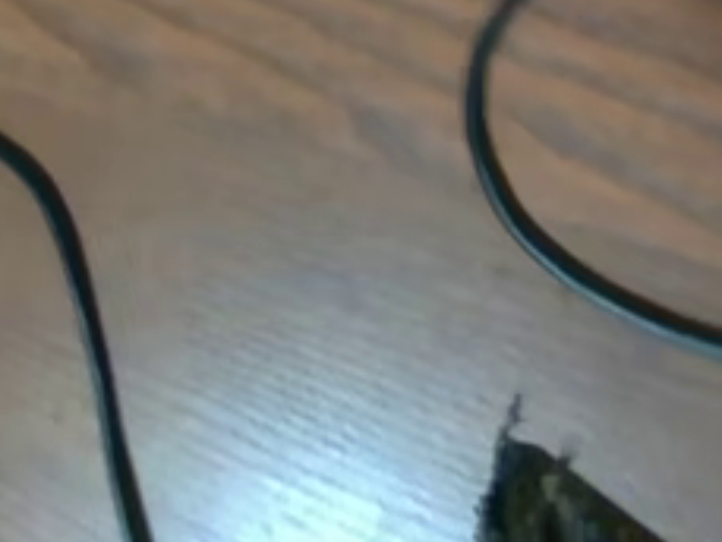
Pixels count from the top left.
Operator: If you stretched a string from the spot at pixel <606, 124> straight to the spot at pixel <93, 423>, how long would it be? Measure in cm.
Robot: They're about 15.9 cm apart.
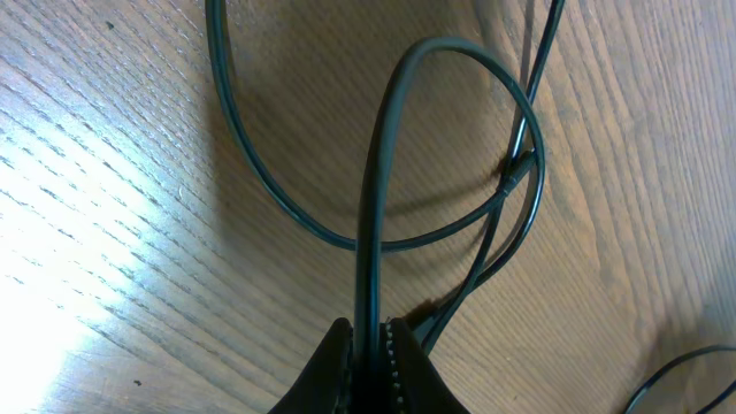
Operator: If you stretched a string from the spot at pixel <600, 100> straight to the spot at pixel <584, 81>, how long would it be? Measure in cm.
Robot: They're about 1.8 cm apart.
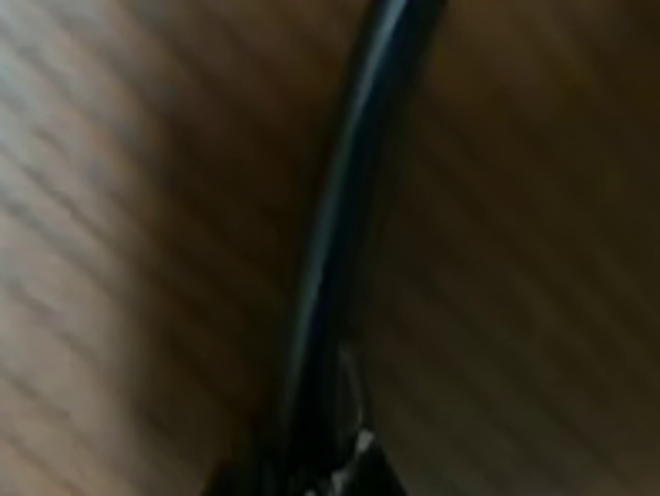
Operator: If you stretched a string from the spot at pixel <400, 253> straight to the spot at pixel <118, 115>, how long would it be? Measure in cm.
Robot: They're about 2.5 cm apart.
